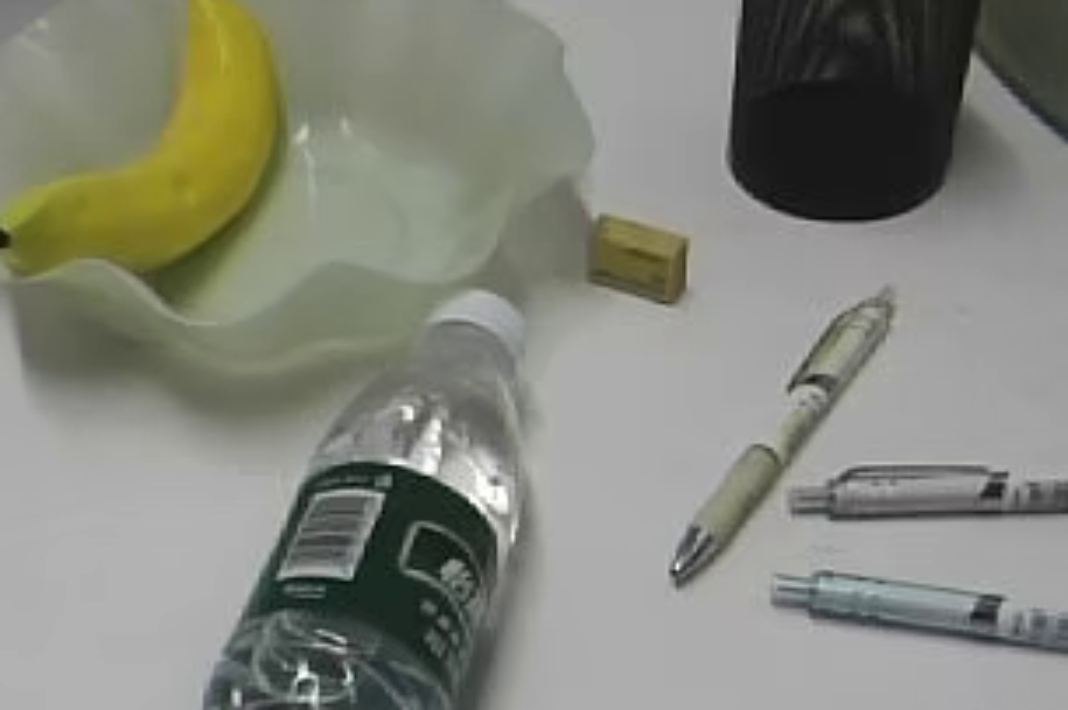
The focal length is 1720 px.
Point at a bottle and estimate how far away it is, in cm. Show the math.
Location: (369, 582)
Edges: (282, 534), (499, 605)
Apparent span = sqrt((499 - 282)**2 + (605 - 534)**2) = 228 px
Physical span ~ 5.9 cm
Depth = focal length * physical span / apparent span = 1720 * 5.9 / 228 = 44.5 cm
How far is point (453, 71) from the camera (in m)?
0.62
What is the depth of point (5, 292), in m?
0.59
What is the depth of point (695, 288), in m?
0.58
